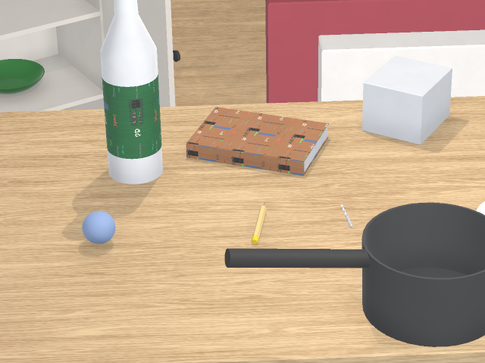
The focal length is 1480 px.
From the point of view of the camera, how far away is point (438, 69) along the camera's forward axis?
2.167 metres

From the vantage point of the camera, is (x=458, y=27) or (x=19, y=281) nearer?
(x=19, y=281)

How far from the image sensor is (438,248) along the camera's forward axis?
6.005 ft

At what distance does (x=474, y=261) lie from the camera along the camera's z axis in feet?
5.944

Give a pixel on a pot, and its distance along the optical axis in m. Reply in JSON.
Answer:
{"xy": [413, 252], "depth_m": 1.833}

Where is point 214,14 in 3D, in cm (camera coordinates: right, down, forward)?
(-9.3, -54.8, 485.8)

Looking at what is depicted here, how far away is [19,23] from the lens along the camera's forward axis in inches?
143.94

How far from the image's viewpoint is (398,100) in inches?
83.31

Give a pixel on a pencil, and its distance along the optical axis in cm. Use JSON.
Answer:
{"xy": [258, 224], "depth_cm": 193.2}

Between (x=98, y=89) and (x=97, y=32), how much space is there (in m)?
0.161

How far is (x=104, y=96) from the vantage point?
78.87 inches

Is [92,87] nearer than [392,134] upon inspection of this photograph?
No

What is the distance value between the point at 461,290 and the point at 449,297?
15 mm

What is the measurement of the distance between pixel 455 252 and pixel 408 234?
0.063 meters

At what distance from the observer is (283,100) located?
3.770 m

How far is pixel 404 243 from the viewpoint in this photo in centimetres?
182.4

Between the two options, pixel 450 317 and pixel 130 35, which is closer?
pixel 450 317

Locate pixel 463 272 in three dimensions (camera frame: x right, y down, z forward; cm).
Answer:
(27.3, 11.3, 183.1)

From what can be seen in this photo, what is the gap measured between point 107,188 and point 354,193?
0.339 metres
